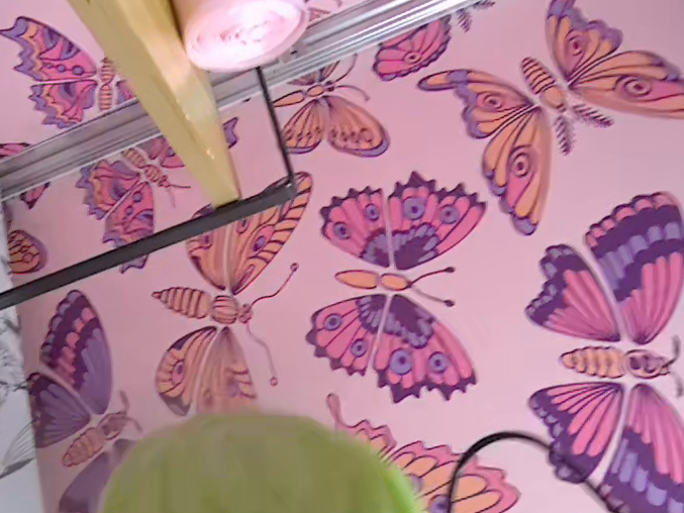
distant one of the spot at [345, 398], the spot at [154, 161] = spot at [154, 161]
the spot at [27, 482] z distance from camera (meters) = 0.654
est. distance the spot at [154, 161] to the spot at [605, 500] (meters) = 0.598
